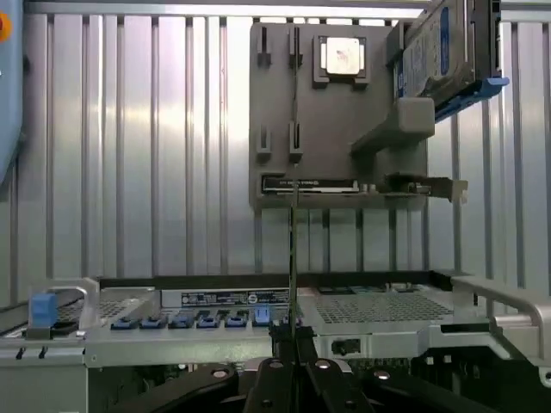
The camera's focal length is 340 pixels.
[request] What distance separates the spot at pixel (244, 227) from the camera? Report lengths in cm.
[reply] Around 39.5 centimeters.
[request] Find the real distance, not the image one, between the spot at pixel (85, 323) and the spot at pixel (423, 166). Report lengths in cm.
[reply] About 37.7 centimeters apart.
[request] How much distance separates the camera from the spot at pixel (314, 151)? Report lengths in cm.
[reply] Around 39.1 centimeters.
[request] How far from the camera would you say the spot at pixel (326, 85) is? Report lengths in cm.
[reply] That's 39.1 centimeters.
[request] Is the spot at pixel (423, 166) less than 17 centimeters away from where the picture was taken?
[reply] no
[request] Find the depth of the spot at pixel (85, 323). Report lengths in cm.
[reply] It's roughly 24.4 centimeters from the lens.
